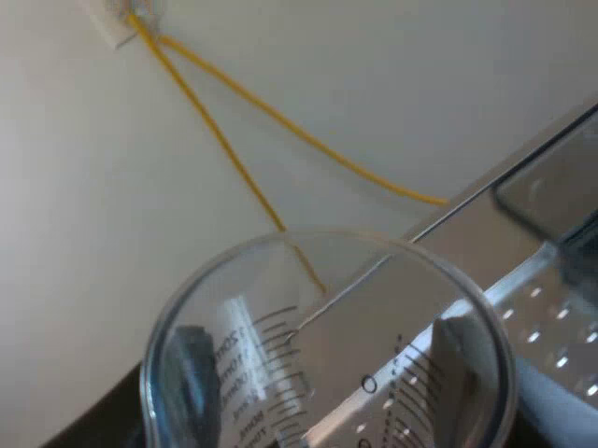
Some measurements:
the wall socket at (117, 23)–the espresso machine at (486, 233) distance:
679 mm
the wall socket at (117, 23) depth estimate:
802 mm
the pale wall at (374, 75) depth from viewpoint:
992 mm
